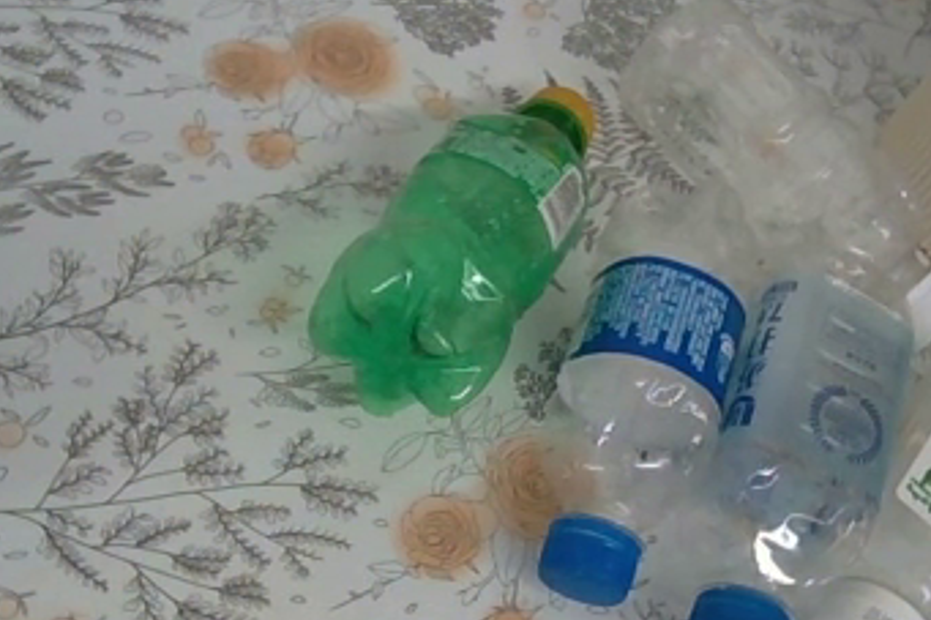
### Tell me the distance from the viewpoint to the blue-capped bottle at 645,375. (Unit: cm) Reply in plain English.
Relative to the camera, the blue-capped bottle at 645,375 sits at a depth of 34.9cm.

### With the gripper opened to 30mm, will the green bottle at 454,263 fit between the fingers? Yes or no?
No.

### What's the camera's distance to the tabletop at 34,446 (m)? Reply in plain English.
In camera coordinates, the tabletop at 34,446 has a depth of 0.332m.

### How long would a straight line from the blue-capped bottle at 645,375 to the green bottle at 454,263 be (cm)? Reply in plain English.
The vector from the blue-capped bottle at 645,375 to the green bottle at 454,263 has a length of 7.3cm.

